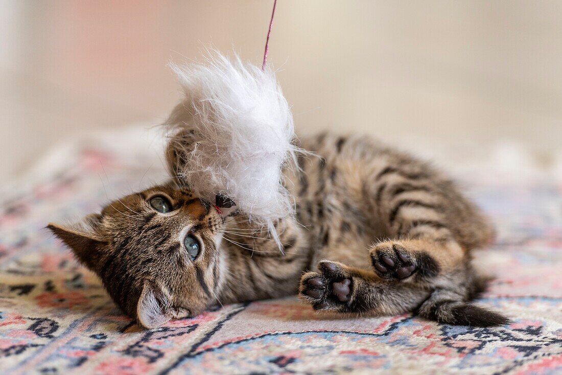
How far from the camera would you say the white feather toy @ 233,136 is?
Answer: 41.7 cm
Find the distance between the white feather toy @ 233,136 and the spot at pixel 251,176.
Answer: 2.4 cm
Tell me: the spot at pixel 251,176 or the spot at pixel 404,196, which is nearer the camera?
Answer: the spot at pixel 251,176
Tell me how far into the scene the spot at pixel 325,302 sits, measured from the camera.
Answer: 43.9 cm
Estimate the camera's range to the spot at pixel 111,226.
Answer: 45.2 cm
